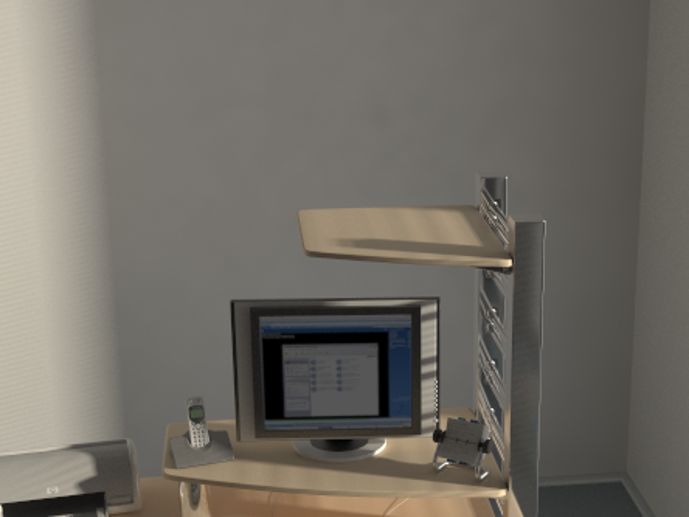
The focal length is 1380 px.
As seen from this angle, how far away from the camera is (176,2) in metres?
4.80

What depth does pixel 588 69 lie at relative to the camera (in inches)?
195

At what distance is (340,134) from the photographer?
496 centimetres

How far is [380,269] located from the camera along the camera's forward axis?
511 cm

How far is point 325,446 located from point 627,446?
2171mm

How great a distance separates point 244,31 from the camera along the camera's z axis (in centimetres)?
484

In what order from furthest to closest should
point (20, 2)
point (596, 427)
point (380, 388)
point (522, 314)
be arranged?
point (596, 427), point (20, 2), point (380, 388), point (522, 314)

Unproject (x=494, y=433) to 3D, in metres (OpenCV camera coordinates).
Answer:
(0.41, 0.48, 3.70)

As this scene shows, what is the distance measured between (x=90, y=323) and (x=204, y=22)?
1160 millimetres

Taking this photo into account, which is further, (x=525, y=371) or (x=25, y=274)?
(x=25, y=274)

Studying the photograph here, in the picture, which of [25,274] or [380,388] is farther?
[25,274]

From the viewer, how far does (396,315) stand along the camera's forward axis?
11.3ft

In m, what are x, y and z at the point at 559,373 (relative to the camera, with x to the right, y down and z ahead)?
(0.83, 0.44, 5.28)

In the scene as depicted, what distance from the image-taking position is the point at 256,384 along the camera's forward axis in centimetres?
348

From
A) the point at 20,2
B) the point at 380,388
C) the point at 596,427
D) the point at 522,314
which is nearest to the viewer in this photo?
the point at 522,314

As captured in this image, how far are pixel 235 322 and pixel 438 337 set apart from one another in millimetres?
508

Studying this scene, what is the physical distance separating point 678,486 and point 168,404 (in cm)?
190

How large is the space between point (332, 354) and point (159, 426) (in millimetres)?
1906

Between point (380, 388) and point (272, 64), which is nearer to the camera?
point (380, 388)

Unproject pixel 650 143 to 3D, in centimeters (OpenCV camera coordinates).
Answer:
(111, -42, 495)

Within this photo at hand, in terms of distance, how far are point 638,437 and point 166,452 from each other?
7.50 ft

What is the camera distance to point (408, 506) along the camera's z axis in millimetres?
3601

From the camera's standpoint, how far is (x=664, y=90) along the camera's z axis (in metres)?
4.77
